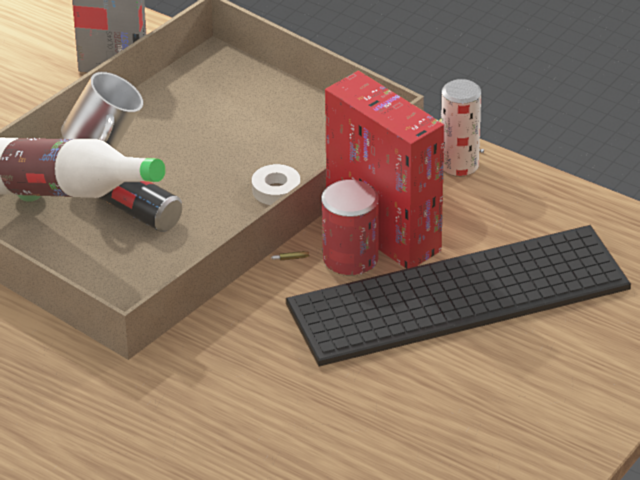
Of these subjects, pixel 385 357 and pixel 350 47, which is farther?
pixel 350 47

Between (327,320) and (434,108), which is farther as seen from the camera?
(434,108)

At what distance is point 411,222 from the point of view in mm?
3412

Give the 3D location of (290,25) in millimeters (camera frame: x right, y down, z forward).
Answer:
(-62, -451, 5492)

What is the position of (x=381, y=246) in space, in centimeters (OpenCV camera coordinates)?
(8.2, 0.9, 348.7)

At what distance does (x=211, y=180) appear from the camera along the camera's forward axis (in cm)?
361.2

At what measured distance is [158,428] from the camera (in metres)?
3.238

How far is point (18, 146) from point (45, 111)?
18.0 cm

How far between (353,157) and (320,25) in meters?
2.079

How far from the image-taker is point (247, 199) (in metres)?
3.579

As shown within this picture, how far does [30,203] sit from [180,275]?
0.331 m

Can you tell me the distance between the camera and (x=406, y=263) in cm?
345.9

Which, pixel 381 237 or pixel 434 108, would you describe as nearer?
pixel 381 237

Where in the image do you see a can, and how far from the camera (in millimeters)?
(350, 227), 3398 millimeters

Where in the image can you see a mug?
[103, 110]

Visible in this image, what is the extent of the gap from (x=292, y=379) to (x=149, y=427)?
0.196 meters

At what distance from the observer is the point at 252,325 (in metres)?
3.384

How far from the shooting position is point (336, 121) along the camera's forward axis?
3.433m

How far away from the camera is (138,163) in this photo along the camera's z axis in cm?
333.9
